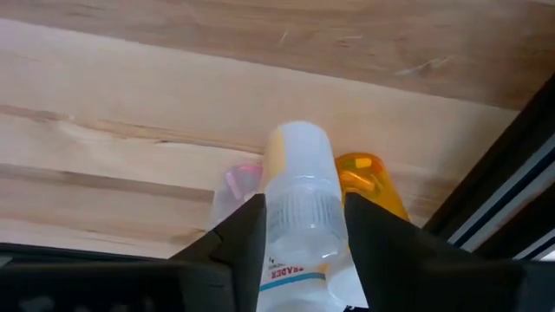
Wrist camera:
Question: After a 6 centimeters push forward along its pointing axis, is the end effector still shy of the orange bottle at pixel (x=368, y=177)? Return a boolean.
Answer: false

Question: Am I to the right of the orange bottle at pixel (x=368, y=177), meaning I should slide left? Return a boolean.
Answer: false

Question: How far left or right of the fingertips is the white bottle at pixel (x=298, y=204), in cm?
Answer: left: 0.5

